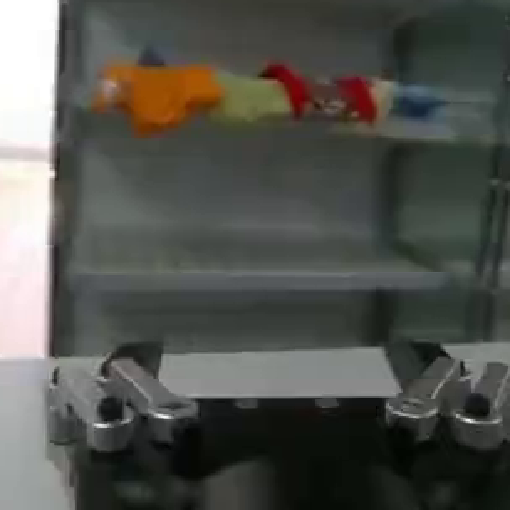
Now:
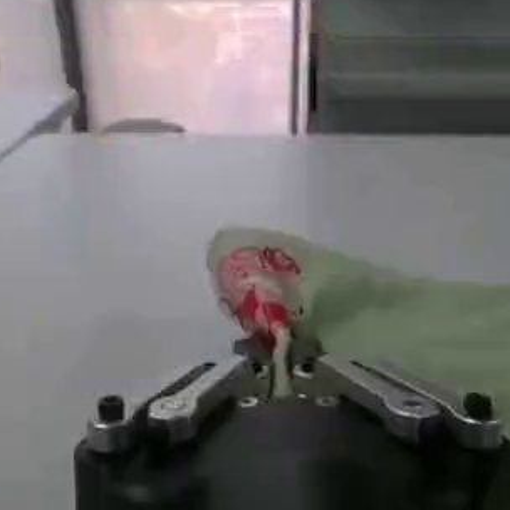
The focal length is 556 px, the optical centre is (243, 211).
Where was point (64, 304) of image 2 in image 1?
out of view
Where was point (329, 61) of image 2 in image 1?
[85, 254]
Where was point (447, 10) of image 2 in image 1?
[202, 205]
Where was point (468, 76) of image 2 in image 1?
[210, 269]
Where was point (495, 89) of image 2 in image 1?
[234, 282]
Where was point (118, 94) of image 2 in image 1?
out of view
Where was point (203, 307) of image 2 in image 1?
out of view
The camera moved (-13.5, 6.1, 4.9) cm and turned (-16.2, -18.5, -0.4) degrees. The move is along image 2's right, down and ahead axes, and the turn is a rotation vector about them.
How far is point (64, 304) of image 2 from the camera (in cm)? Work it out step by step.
Match in image 1: out of view, so can't triangulate
Depth by eye: about 33.5 cm
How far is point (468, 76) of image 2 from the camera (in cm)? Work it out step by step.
Match in image 1: (210, 269)
Lens distortion: small
Corrected for the turn = (210, 269) rotated by (16.2, 18.5, 0.4) degrees = (395, 109)
Shift in x = 395 - 468 = -73 px
Pixels from centre = 395 - 243 = 152 px
Depth = (focal length * move right - pixels from centre * move ahead) / shift = (556 * (-13.5) - 152 * 4.9) / (-73) = (-7506 - 744.8) / (-73) = -8250.8 / (-73) = 113.0 cm
